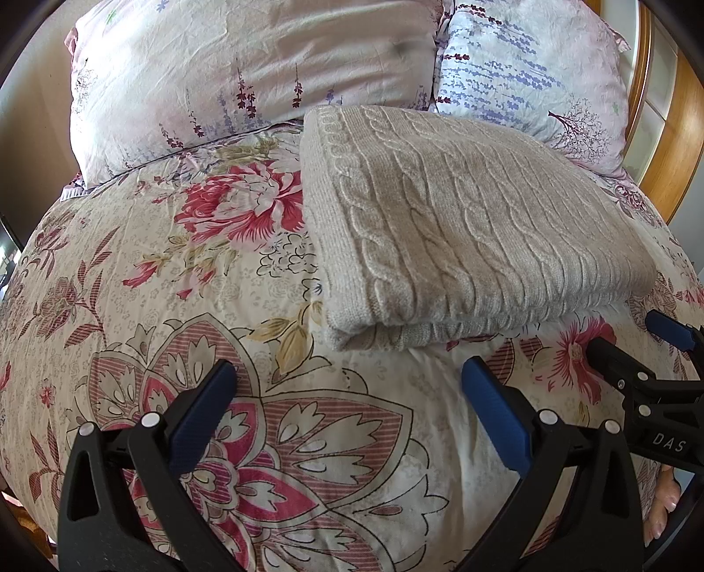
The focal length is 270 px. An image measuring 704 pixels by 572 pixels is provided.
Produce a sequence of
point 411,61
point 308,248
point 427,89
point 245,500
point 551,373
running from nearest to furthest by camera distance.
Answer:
point 245,500, point 551,373, point 308,248, point 411,61, point 427,89

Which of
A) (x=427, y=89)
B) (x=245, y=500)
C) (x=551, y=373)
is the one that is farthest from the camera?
(x=427, y=89)

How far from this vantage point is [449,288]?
0.302 ft

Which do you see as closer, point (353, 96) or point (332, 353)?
point (332, 353)

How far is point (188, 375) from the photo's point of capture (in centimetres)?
10.7

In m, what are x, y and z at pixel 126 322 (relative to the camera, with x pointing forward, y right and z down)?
(0.125, -0.138, 0.022)

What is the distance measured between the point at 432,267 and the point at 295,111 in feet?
0.86

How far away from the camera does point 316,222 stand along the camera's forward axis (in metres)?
0.11

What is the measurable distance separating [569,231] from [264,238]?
18.1cm

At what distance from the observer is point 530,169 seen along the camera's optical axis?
13.7cm

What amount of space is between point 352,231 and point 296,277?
0.05 m

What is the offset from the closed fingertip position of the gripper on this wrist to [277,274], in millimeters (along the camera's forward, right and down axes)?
(8, -38, -42)

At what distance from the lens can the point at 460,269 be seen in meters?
0.10

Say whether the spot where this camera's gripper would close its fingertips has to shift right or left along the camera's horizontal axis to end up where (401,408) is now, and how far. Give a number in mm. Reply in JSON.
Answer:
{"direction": "right", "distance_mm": 21}

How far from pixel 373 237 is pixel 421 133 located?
10.2cm

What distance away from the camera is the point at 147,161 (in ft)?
0.81

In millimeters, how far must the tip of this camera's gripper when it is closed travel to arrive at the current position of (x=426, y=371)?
40

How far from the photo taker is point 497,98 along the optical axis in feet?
0.76

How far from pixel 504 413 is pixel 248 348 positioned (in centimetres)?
10.7

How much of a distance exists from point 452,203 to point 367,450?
0.11 m

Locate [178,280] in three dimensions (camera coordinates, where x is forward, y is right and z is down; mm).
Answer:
(142, -105, -4)

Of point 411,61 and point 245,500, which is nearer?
point 245,500

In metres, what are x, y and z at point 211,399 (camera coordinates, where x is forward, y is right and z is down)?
(0.083, -0.050, 0.041)

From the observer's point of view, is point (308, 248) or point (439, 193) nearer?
point (439, 193)

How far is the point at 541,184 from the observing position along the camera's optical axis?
0.13 meters

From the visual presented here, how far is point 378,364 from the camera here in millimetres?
108

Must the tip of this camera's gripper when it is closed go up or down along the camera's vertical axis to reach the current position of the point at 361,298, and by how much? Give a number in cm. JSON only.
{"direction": "up", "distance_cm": 3.1}
